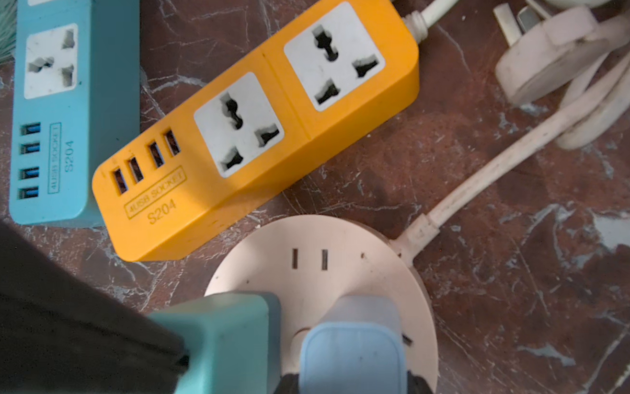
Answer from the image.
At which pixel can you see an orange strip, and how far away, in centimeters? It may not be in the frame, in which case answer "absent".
x=260, y=122, 14.4cm
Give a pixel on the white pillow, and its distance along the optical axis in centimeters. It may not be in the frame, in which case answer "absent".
absent
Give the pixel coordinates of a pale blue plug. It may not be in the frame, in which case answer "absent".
x=349, y=352
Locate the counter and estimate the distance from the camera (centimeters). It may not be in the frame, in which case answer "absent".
x=598, y=287, 12.2cm
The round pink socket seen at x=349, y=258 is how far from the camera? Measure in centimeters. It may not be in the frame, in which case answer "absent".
12.8
